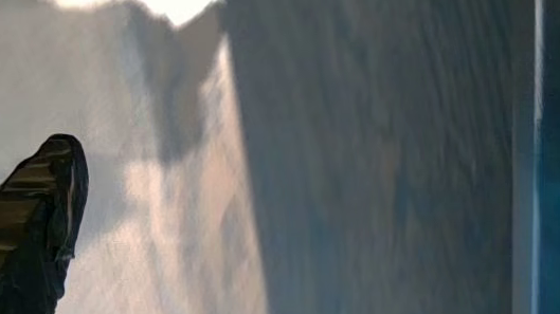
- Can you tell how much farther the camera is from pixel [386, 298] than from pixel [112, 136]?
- 6.8 cm.
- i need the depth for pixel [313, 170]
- 43.8 cm.
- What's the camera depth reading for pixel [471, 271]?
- 48.3 cm.
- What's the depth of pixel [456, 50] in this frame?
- 43.4 cm.
